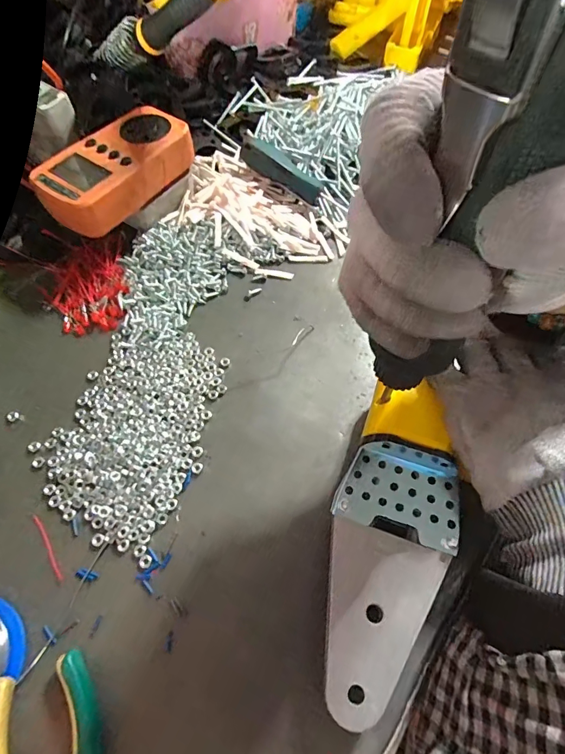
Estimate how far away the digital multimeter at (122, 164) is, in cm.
34.2
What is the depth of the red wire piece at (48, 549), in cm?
25.3
